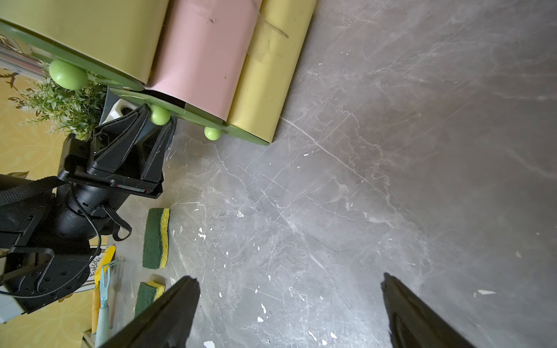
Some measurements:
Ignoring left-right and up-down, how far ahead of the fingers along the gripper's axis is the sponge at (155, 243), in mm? Around 225 millimetres.
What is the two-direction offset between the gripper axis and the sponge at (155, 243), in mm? Left by 258 millimetres and down by 197 millimetres.
